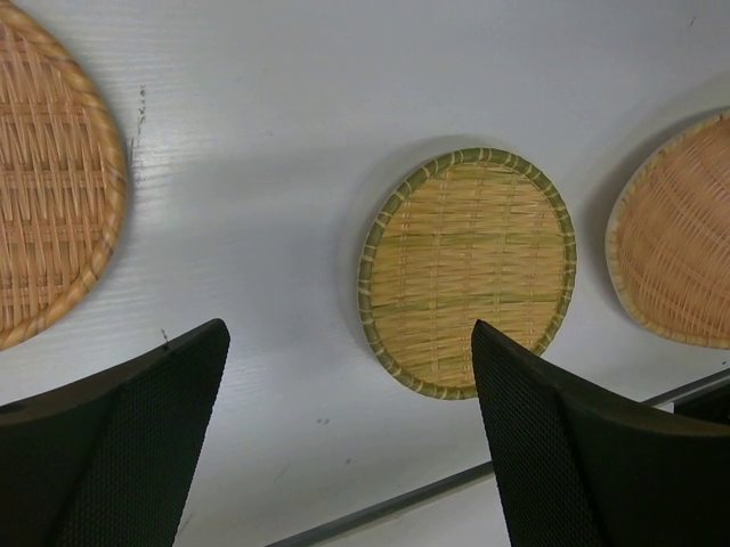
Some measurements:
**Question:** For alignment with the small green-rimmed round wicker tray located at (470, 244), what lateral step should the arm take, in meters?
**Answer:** right: 0.079 meters

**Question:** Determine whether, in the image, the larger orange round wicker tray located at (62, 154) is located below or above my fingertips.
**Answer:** above

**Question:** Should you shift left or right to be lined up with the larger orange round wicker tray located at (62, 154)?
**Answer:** left

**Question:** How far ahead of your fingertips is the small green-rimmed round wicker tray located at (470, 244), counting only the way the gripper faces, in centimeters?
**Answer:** 13.8 centimeters

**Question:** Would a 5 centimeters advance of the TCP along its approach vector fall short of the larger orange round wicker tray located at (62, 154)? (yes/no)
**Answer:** yes

